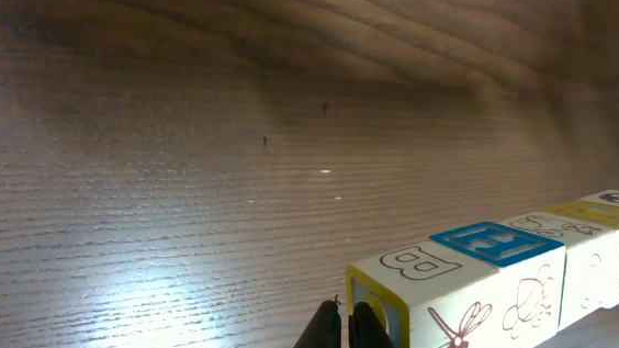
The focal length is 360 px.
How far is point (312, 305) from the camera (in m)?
0.212
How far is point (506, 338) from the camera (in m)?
0.103
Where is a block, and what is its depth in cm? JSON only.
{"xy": [586, 237], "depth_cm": 12.2}
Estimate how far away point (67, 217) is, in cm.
14.6
